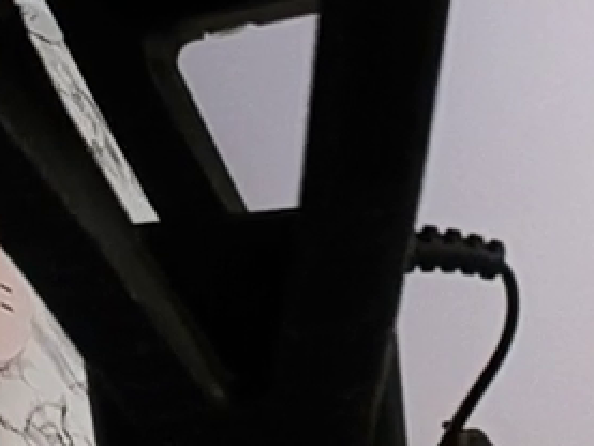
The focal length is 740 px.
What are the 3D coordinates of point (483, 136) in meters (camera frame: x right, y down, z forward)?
(0.207, -0.093, 0.800)

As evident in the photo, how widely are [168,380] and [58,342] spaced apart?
375 mm

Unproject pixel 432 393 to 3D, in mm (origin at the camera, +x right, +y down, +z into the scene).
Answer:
(148, 190, 797)

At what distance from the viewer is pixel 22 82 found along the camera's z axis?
65 millimetres

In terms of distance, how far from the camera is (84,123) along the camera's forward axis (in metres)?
0.652

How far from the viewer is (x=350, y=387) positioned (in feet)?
0.222

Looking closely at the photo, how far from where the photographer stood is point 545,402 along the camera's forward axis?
75.9 cm

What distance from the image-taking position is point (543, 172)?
779 mm

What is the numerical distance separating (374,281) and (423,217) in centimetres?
76.1

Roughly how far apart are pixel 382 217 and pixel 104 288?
0.026 metres

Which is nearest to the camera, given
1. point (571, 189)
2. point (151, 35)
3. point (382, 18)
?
point (382, 18)

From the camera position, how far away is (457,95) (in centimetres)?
81.1

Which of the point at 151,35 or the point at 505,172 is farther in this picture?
the point at 505,172

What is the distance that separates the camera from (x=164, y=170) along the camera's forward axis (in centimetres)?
11.0

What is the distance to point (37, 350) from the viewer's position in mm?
394

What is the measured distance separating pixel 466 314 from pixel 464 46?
0.301m

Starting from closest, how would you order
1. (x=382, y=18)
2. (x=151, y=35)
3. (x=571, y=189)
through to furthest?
(x=382, y=18) → (x=151, y=35) → (x=571, y=189)

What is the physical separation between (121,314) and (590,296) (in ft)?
2.514

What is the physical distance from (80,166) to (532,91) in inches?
30.95

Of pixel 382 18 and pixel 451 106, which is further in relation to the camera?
pixel 451 106

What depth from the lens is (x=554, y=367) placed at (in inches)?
29.91

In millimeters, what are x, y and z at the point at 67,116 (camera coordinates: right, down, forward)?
(-22, -10, 69)

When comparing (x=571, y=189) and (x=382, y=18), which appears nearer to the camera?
(x=382, y=18)
